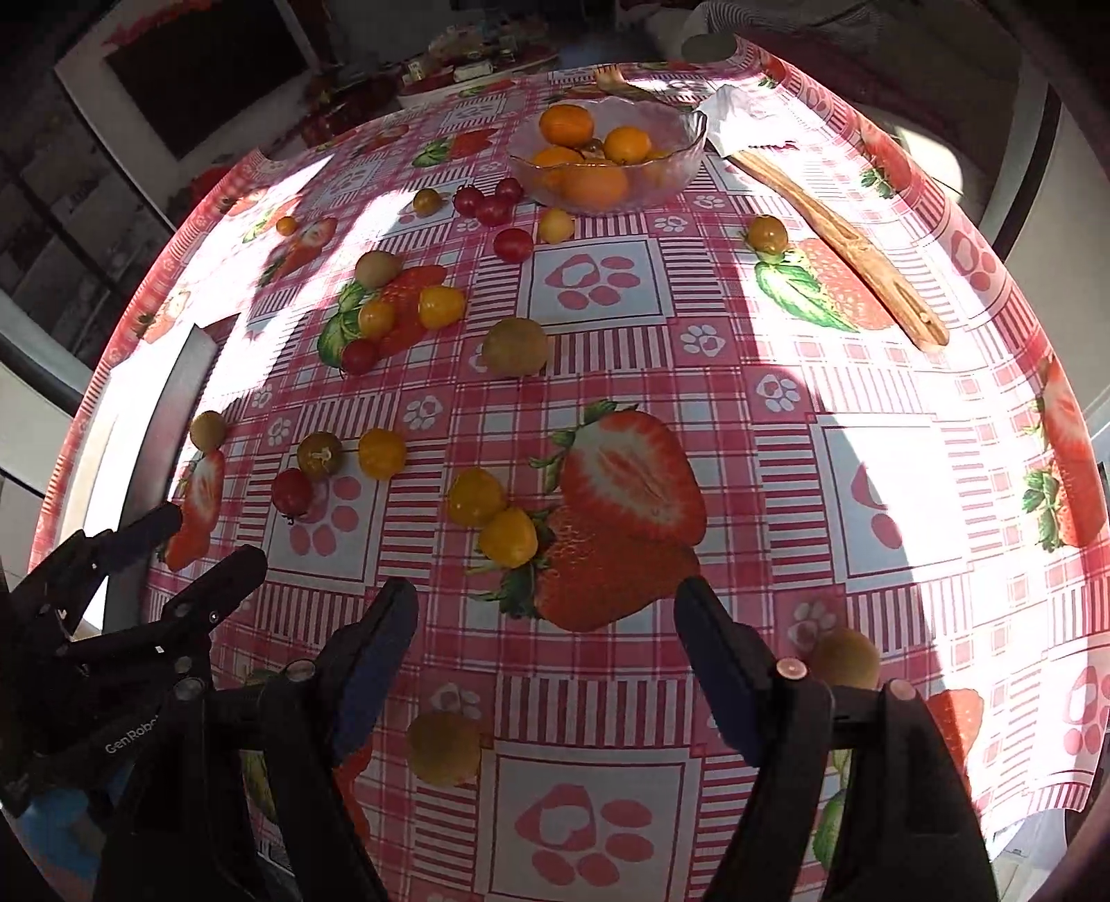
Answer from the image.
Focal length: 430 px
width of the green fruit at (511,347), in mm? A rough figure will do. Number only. 29
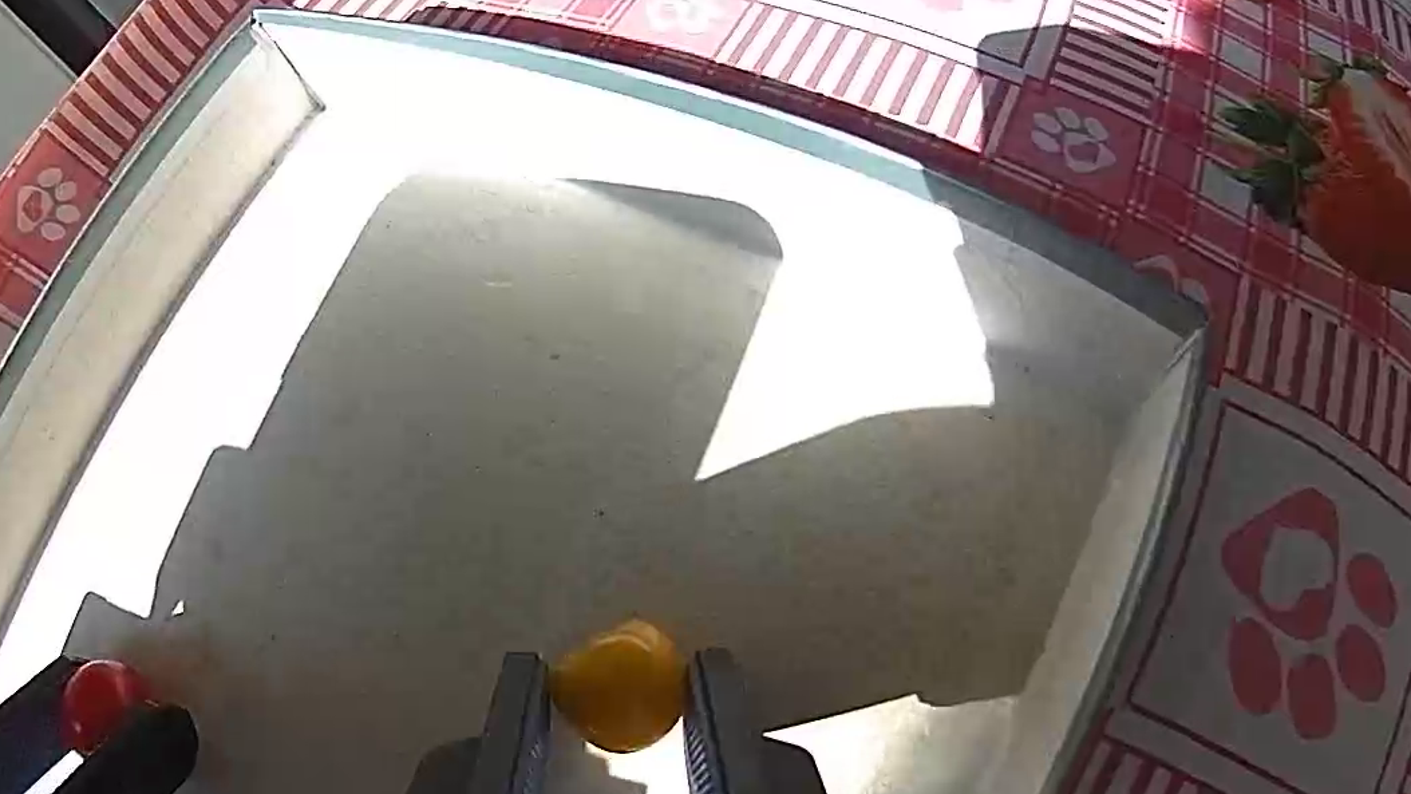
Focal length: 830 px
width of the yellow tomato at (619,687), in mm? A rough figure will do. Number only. 20
